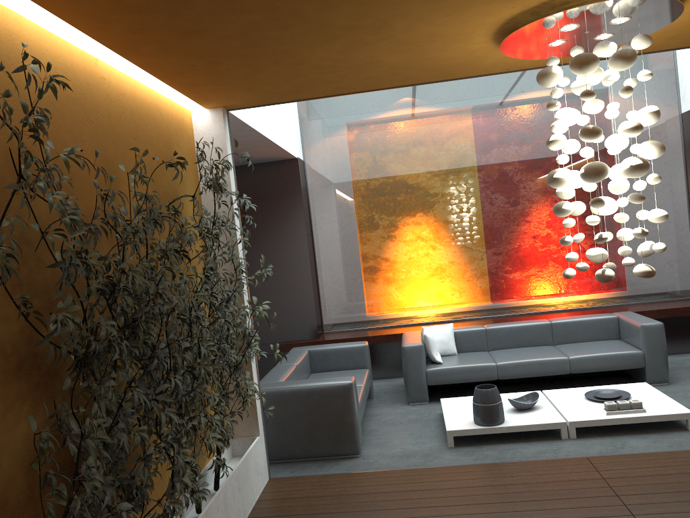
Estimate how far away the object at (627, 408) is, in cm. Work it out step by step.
Edge pixels: (604, 409), (643, 406)
Physical size ~ 33.1 cm
Size in the image = sqrt((643 - 604)**2 + (409 - 406)**2) = 39 px
Focal length ~ 600 px
Depth = focal length * physical size / size in the image = 600 * 33.1 / 39 = 509.2 cm
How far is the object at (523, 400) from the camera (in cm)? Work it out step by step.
Edge pixels: (510, 403), (539, 395)
Physical size ~ 27.3 cm
Size in the image = sqrt((539 - 510)**2 + (403 - 395)**2) = 30 px
Depth = focal length * physical size / size in the image = 600 * 27.3 / 30 = 546.0 cm
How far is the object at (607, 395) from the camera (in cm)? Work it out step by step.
Edge pixels: (594, 394), (621, 394)
Physical size ~ 25.5 cm
Size in the image = 621 - 594 = 27 px
Depth = focal length * physical size / size in the image = 600 * 25.5 / 27 = 566.7 cm
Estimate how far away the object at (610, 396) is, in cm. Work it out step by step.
Edge pixels: (584, 395), (630, 395)
Physical size ~ 42.8 cm
Size in the image = 630 - 584 = 46 px
Depth = focal length * physical size / size in the image = 600 * 42.8 / 46 = 558.3 cm
